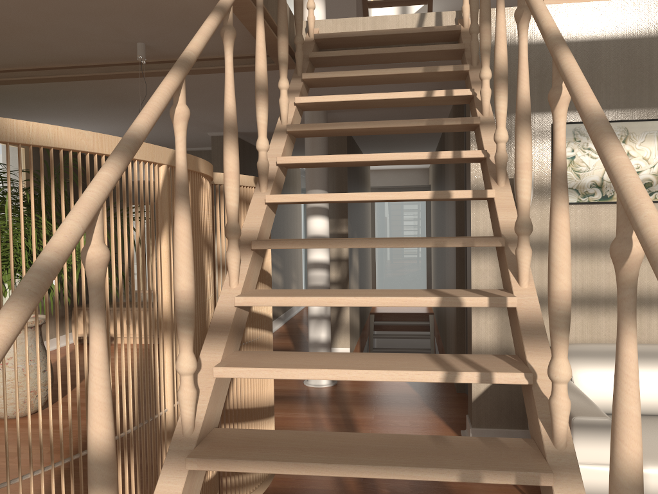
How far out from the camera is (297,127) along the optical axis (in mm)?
2587

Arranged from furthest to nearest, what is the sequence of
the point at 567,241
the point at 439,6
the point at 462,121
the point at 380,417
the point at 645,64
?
1. the point at 439,6
2. the point at 380,417
3. the point at 645,64
4. the point at 462,121
5. the point at 567,241

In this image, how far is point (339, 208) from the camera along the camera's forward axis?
591 centimetres

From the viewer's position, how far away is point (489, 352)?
354cm

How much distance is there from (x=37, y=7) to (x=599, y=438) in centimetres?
323

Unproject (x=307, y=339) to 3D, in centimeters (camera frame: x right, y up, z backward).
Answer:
(-26, -114, -700)

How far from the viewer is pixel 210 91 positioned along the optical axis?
4.18 meters

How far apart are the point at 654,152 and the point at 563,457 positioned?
8.68ft

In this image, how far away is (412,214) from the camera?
10449 mm

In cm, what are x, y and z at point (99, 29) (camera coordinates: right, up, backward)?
(-124, 117, -308)

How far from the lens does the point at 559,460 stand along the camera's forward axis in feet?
4.37

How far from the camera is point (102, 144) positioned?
1.42 meters

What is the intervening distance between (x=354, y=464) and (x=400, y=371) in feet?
0.94

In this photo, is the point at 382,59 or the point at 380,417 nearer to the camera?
the point at 382,59

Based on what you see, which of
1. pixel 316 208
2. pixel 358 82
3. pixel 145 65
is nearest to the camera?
pixel 358 82

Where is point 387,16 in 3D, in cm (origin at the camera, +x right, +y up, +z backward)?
(36, 143, -354)

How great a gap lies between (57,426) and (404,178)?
7597 mm

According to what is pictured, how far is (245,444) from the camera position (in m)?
1.47

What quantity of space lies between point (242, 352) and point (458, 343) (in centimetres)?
326

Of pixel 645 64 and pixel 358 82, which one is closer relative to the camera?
pixel 358 82

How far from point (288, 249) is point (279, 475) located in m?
5.63

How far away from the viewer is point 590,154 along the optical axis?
134 inches

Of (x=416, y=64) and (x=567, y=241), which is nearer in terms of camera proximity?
(x=567, y=241)
